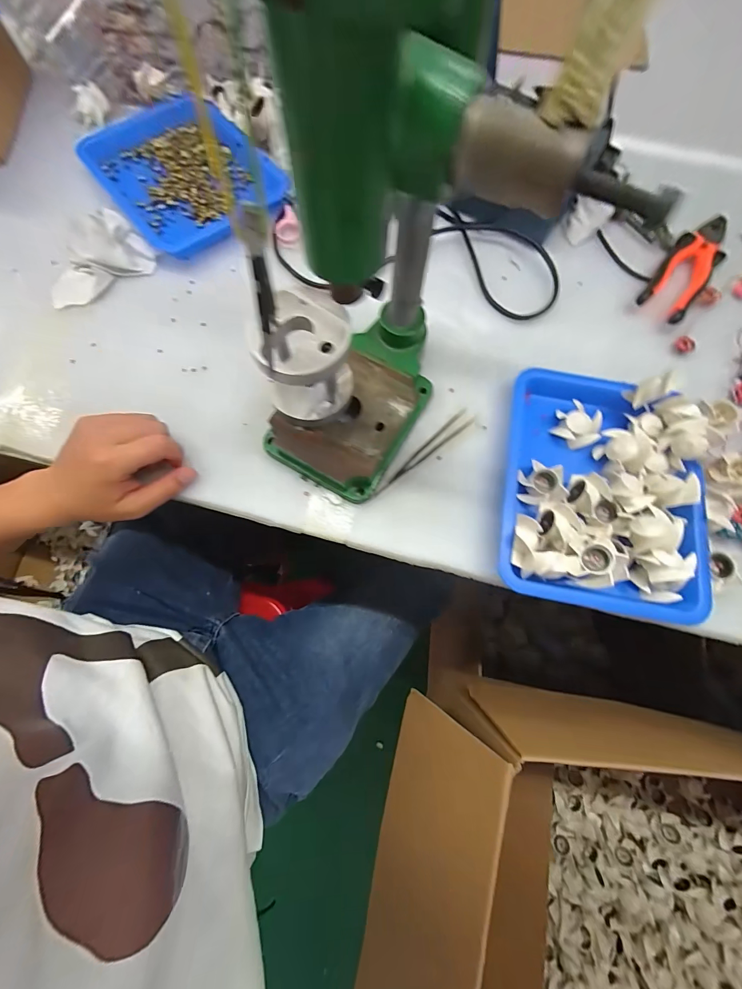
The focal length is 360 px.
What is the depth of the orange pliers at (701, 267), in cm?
41.2
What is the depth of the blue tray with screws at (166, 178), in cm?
44.3
